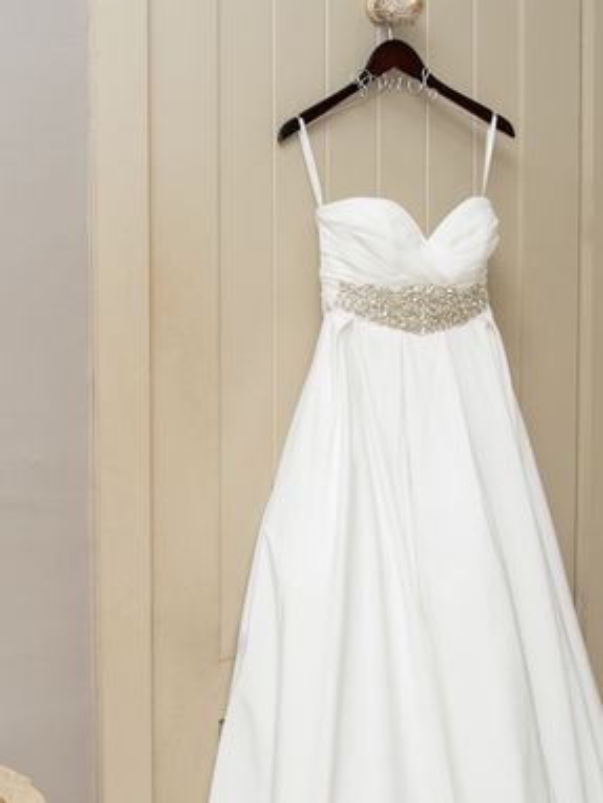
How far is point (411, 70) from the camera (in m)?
2.801
